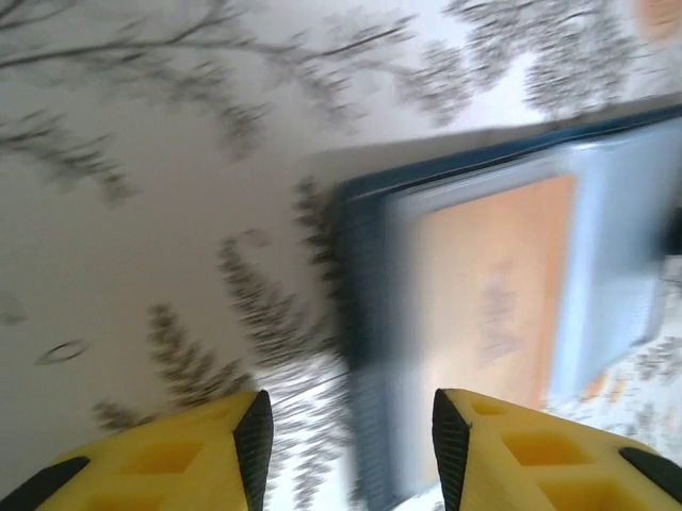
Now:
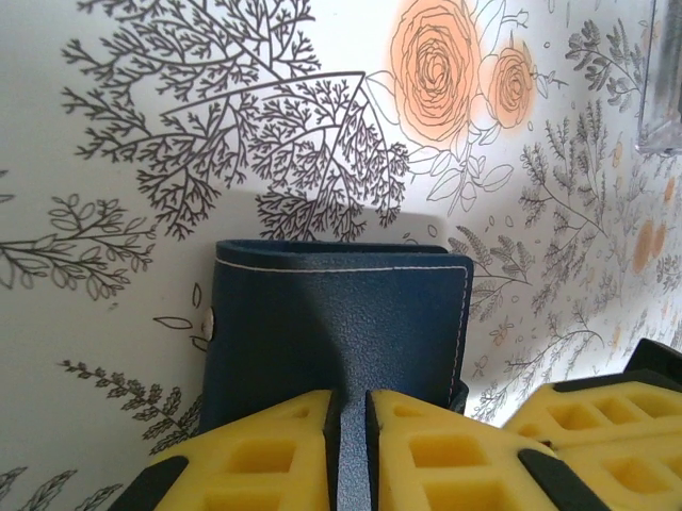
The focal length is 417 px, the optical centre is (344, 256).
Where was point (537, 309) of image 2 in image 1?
out of view
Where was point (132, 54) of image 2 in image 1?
out of view
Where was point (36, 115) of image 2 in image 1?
out of view
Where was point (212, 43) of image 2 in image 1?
out of view
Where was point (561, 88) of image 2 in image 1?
out of view
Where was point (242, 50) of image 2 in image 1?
out of view
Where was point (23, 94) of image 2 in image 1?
out of view
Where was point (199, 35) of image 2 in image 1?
out of view
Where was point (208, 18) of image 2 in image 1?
out of view
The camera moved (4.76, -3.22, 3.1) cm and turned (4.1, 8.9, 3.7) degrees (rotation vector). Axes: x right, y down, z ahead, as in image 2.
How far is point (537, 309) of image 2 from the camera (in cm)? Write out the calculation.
Match in image 1: out of view, so can't triangulate
Estimated depth: about 19.5 cm
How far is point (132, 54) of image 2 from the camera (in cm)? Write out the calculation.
Match in image 1: out of view, so can't triangulate
Estimated depth: about 6.9 cm
